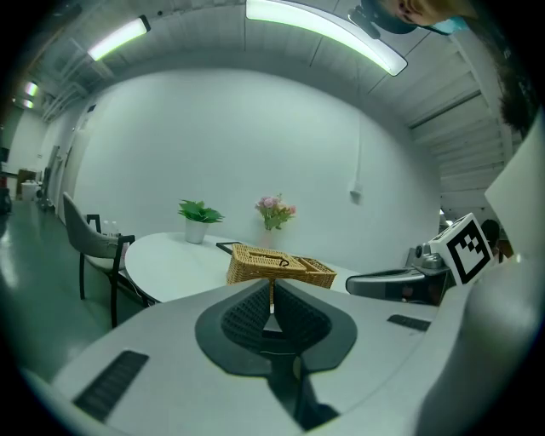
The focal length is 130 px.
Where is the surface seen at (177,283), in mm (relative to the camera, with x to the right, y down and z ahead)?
(-219, 157, 239)

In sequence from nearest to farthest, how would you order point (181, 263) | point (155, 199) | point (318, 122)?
1. point (181, 263)
2. point (155, 199)
3. point (318, 122)

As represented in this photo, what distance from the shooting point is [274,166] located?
2.692ft

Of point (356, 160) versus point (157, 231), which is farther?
point (356, 160)

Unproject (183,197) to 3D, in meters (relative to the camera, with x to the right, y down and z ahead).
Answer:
(-0.600, -0.124, 0.768)

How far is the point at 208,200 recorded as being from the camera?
2.568 feet

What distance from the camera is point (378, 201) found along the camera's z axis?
3.047 ft

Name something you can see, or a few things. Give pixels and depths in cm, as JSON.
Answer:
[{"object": "box", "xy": [278, 266], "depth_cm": 28.4}]

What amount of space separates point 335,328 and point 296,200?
0.827 m

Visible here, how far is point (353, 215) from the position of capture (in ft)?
2.952

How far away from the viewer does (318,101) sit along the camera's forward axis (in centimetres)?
84.9

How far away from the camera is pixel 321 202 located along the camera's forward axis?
2.836 ft

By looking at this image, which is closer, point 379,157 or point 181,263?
point 181,263

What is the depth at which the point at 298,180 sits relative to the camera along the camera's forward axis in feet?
2.755

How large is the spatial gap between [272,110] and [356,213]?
1.019m

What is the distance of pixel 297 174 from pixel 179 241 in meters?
0.775

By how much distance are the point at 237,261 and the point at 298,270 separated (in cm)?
14.8

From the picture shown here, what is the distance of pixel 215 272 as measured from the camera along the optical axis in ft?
1.148
